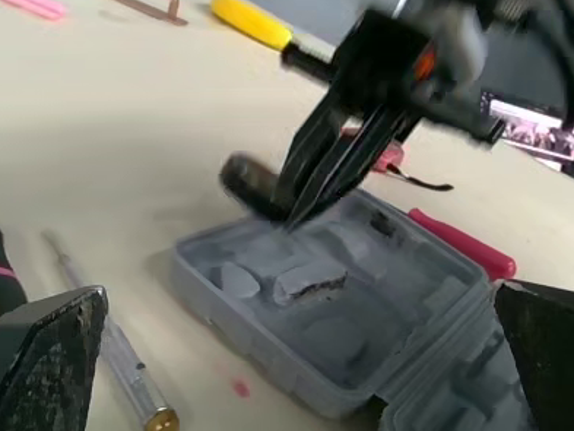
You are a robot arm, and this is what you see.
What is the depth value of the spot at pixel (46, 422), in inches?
2.8 in
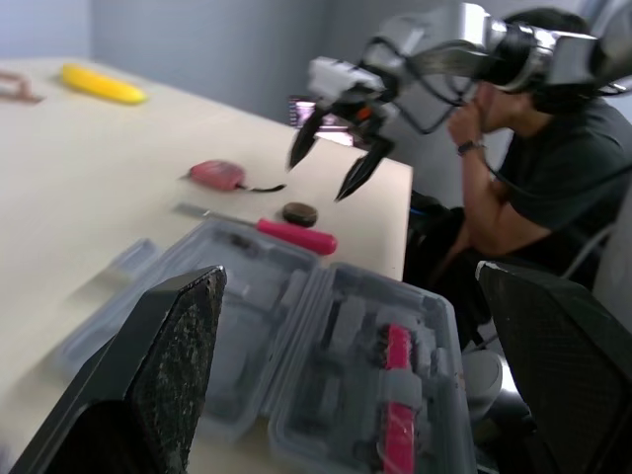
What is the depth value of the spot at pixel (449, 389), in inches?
10.5 in
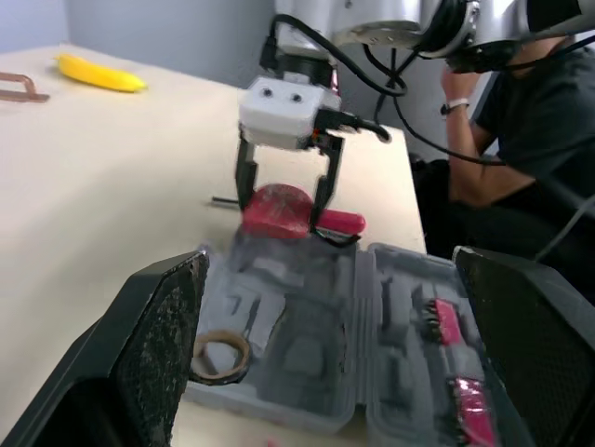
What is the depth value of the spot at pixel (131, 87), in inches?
23.6 in
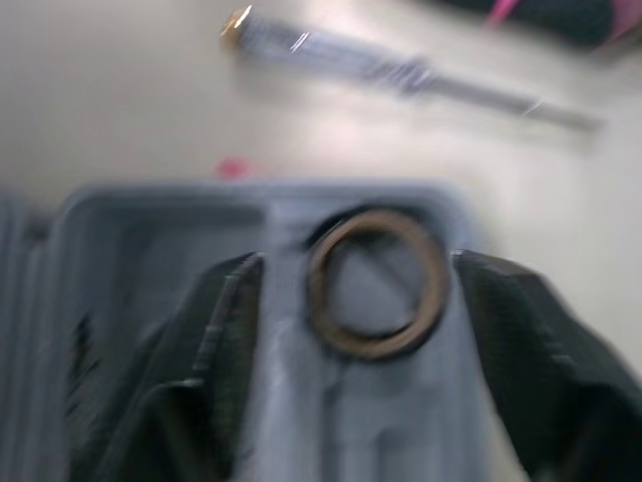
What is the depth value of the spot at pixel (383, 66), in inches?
5.7 in
